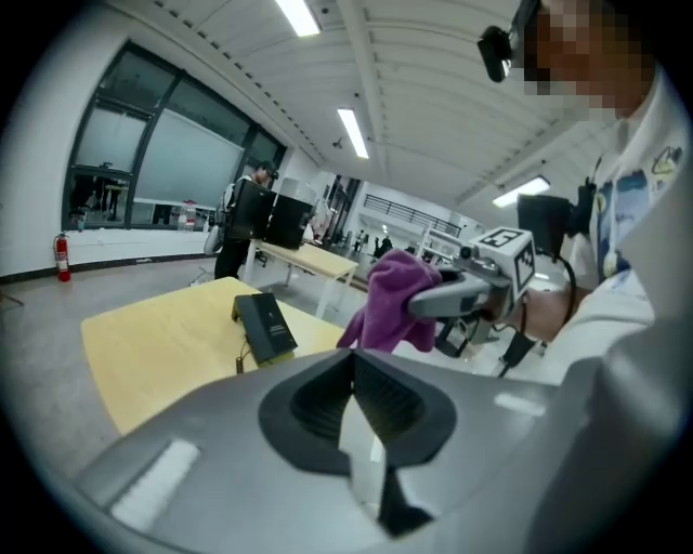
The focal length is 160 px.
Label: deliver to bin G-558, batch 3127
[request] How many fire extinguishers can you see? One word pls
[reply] One
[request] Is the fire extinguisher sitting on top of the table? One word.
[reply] No
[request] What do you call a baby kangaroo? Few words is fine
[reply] A joey
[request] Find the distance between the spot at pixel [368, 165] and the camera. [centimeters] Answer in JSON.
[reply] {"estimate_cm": 338}
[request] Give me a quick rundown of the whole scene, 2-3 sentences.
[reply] A wide fisheye view from a gripper shows a bright indoor workspace with light wood tables, a black box-like item on the nearest one, and windows along the left wall. On the right, a person in a white top holds a handheld gripper with a marker cube on it, gripping a purple cloth. Another person in dark clothes and a cap stands by a table further back, and a red fire extinguisher is on the floor at left.
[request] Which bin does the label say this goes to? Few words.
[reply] Bin G-558
